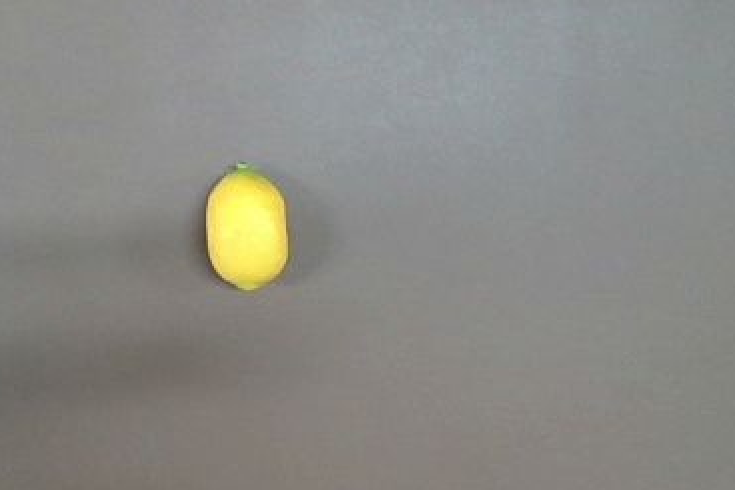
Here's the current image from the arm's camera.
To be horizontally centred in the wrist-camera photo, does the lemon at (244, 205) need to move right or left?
Right
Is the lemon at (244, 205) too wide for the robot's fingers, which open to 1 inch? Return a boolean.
True
